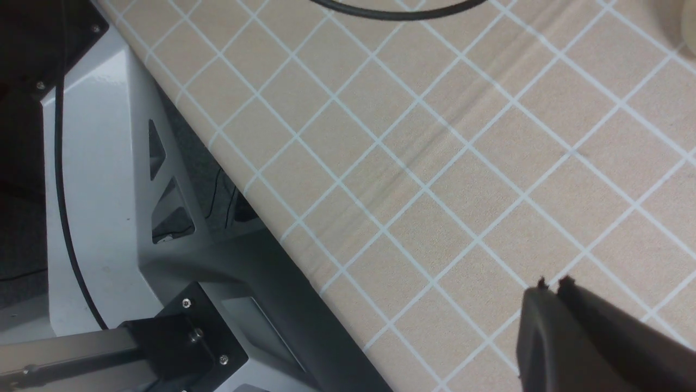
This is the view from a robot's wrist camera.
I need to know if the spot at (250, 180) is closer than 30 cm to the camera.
No
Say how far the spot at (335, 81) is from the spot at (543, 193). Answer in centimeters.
16.2 cm
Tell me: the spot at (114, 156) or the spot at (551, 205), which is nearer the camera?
The spot at (551, 205)
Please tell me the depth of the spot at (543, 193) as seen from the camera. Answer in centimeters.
30.6 cm
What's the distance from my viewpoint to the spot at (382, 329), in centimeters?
32.6 cm
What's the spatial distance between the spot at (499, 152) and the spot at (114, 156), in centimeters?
37.9 cm
